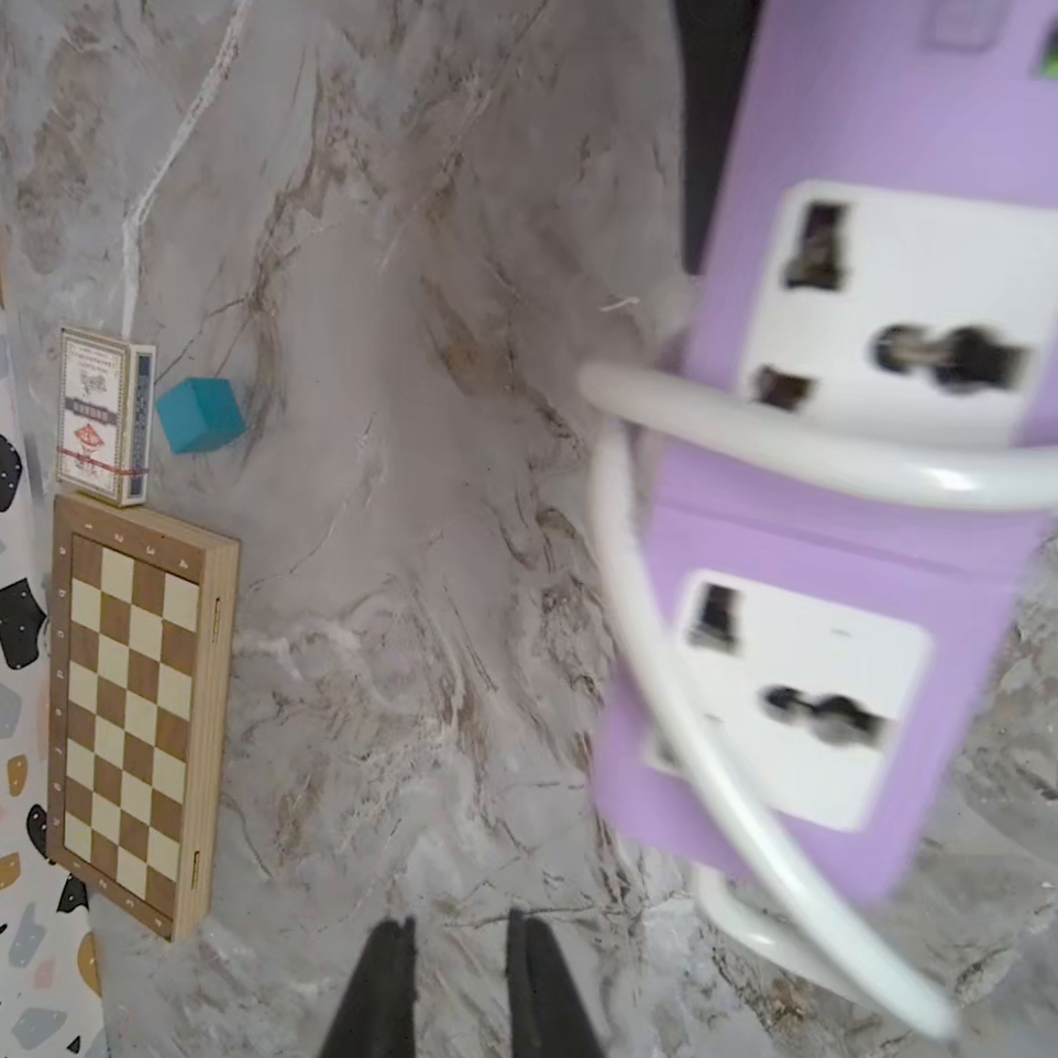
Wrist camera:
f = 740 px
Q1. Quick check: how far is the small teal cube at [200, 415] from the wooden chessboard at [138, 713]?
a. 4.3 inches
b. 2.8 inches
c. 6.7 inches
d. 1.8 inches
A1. c

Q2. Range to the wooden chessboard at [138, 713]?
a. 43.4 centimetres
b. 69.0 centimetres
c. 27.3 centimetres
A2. a

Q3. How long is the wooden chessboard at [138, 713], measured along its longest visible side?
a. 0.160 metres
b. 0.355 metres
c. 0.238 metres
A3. c

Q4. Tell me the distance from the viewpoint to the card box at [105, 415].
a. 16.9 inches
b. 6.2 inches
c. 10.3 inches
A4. a

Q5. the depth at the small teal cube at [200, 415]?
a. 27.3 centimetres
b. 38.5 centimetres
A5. b

